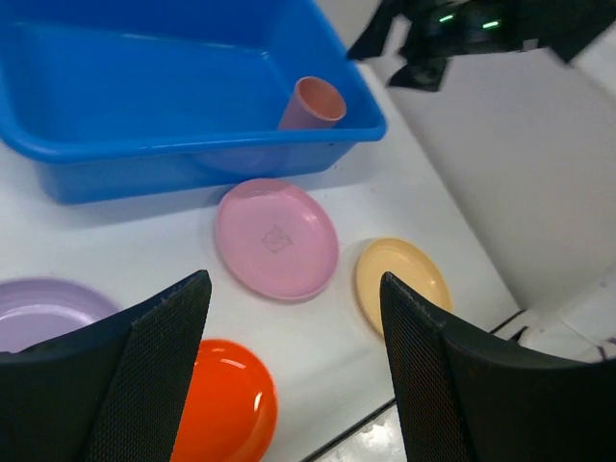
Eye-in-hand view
**Where the cup @ (311, 115) currently is, that's where the orange plate @ (227, 423) should go; what's the move in the camera's left/right, up/down and forward/back directions?**
9.5cm to the right / 39.0cm up / 13.8cm forward

**Assuming the orange plate @ (227, 423) stays put, should the pink plate @ (276, 241) be carried down or up in the picture to reach it?**
Down

**Please say whether the pink plate @ (276, 241) is narrow enough for gripper fingers that open to 40cm. (yes/no)**
Yes

